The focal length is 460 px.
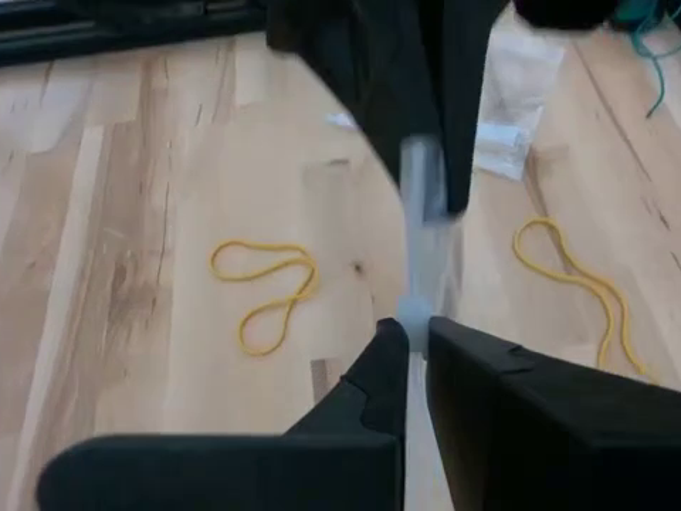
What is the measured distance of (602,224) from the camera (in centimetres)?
31.3

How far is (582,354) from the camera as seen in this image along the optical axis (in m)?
0.273

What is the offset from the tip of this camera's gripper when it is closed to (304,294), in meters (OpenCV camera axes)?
(-0.041, 0.007, 0.202)

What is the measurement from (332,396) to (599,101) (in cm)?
39.7

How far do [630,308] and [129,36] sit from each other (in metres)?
0.480

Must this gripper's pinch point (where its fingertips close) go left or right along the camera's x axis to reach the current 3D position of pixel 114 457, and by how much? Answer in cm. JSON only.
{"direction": "left", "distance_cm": 3.5}

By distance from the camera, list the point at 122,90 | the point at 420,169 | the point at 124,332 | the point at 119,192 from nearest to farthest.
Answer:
the point at 420,169 → the point at 124,332 → the point at 119,192 → the point at 122,90

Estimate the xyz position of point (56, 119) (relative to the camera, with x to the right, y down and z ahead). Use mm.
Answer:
(-248, -118, 412)

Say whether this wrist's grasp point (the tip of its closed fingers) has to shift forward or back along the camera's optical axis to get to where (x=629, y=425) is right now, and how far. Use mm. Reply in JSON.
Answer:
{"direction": "back", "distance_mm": 63}

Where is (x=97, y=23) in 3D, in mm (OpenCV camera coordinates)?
(-226, -216, 438)

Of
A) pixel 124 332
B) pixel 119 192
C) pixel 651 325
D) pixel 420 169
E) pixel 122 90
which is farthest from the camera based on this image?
pixel 122 90

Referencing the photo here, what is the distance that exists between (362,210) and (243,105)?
15.3cm

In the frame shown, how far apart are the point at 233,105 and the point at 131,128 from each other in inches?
3.47

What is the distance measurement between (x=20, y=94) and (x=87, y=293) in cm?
23.4

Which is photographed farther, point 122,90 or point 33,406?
point 122,90

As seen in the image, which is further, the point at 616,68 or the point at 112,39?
the point at 112,39

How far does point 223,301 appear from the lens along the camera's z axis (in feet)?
1.028

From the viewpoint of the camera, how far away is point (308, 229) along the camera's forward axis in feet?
1.097

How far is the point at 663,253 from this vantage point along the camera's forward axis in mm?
299

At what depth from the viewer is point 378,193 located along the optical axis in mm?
343

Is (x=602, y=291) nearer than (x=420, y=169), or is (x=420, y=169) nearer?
(x=420, y=169)

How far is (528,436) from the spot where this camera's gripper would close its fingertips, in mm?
53

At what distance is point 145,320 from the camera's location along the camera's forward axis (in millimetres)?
313

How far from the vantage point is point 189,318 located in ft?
1.017

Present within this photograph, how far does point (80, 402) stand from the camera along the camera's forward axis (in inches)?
11.43

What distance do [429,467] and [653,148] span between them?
0.960 feet

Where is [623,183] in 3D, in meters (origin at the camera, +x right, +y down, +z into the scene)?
(0.210, -0.053, 0.328)
